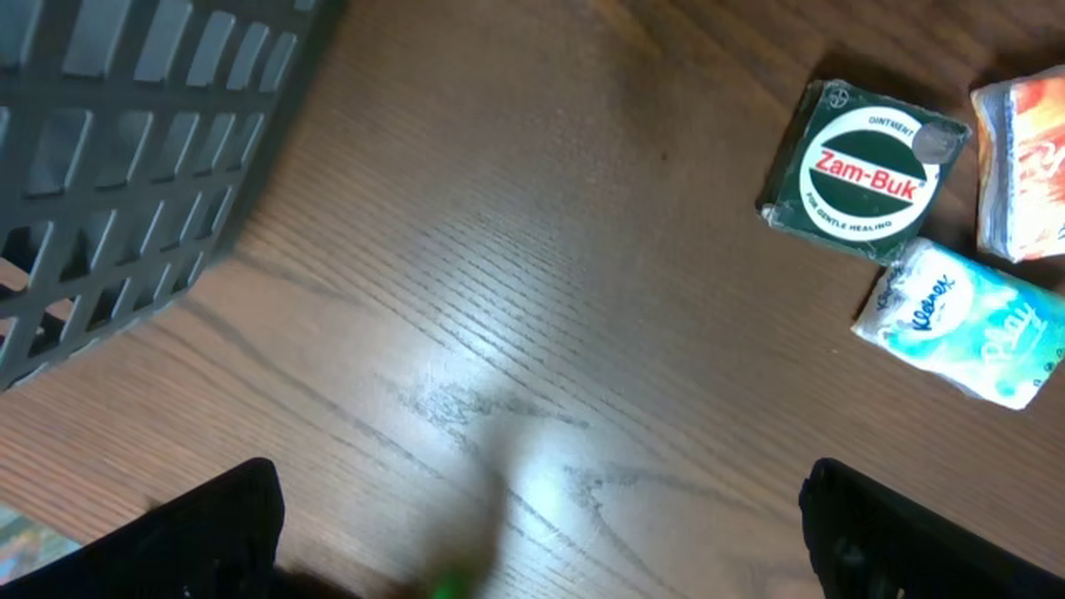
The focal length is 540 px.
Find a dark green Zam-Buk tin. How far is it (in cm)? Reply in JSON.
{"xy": [859, 173], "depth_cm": 22.8}
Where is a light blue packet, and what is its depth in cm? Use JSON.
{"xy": [970, 323], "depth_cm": 23.2}
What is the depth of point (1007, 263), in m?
0.252
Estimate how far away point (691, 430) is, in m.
0.295
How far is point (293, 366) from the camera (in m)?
0.319
